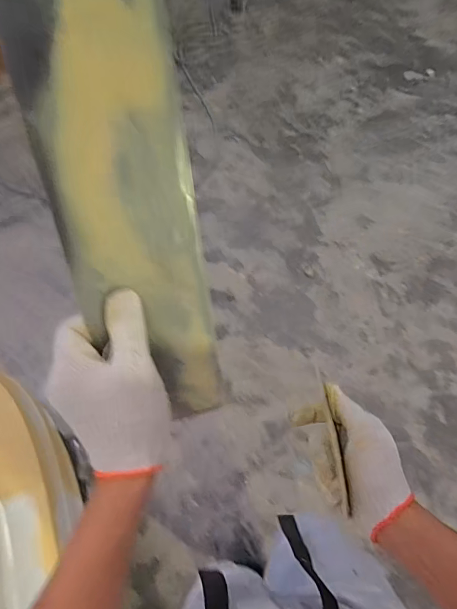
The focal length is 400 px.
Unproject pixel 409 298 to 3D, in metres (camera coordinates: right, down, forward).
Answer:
(0.765, -0.021, 1.717)

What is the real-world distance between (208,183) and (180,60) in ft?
2.740

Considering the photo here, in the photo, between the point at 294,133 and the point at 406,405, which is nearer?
the point at 406,405

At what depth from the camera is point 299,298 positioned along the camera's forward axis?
66.25 inches

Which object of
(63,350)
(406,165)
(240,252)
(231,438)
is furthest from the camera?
(406,165)

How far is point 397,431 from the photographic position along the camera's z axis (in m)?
1.428

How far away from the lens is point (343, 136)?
6.790 ft

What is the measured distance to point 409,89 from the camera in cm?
229.6

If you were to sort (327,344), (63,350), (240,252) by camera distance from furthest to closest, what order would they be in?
(240,252), (327,344), (63,350)

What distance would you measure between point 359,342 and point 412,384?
25.2 cm

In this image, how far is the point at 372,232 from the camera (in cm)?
186.6

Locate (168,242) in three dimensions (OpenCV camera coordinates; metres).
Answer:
(-0.046, -0.047, 0.306)

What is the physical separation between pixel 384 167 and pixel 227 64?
1060 mm

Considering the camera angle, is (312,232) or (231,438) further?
(312,232)

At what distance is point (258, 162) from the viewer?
199.8 centimetres

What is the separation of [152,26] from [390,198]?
191.3cm

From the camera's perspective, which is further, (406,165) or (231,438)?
(406,165)

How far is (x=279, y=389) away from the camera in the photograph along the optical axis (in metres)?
1.519

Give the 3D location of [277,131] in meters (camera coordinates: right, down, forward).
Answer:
(0.255, -0.898, 2.122)

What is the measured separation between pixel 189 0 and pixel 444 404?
8.269 ft

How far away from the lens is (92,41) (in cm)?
24.5

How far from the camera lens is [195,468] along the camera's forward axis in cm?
138.4

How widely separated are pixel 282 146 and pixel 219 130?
332 mm
